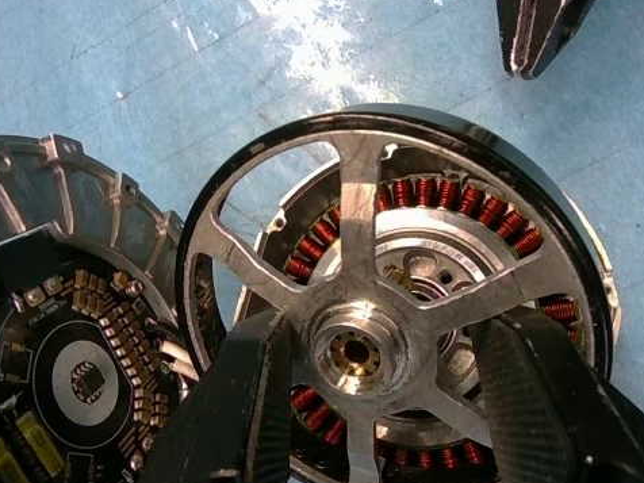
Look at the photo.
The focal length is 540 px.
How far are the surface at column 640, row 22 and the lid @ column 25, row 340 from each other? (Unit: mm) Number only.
180
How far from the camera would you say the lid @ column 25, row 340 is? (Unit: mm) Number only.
109
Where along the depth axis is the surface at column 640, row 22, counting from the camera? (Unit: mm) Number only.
153
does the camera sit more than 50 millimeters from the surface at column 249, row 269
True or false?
True
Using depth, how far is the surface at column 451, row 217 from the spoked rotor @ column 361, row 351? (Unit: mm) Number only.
38
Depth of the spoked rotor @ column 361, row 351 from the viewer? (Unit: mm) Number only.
101
